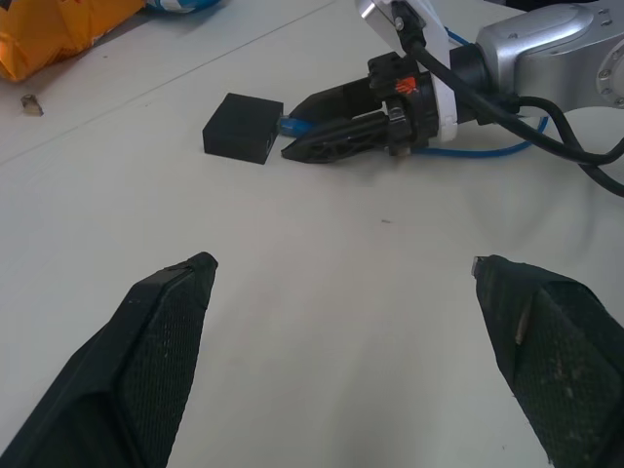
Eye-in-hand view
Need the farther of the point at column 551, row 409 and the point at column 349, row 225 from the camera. The point at column 349, row 225
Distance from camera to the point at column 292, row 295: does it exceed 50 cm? No
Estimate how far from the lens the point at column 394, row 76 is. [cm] 23.8 cm
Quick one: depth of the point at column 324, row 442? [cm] 15.7 cm
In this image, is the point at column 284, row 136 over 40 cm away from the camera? No
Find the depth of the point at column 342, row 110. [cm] 28.2 cm
